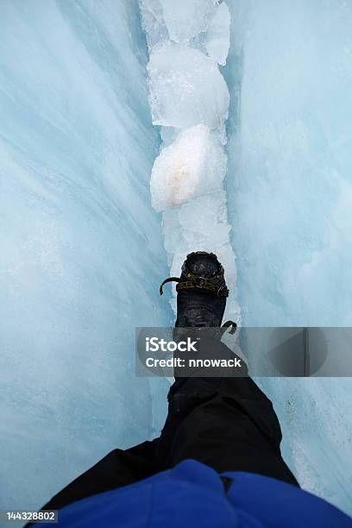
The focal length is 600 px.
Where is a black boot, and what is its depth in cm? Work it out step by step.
Location: (200, 292)
Endpoints: (200, 251), (201, 327)
Span in pixels = √((201 - 200)² + (327 - 251)²) = 76 px
Real span ≈ 23.6 cm
Depth = focal length × real span / span in pixels = 600 × 23.6 / 76 = 186.3 cm
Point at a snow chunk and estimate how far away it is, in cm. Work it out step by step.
Location: (185, 88)
Endpoints: (154, 48), (217, 126)
Span in pixels = √((217 - 154)² + (126 - 48)²) = 100 px
Real span ≈ 32.3 cm
Depth = focal length × real span / span in pixels = 600 × 32.3 / 100 = 193.8 cm
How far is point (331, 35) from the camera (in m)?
1.420
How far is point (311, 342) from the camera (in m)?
1.540
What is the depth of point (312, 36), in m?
1.482
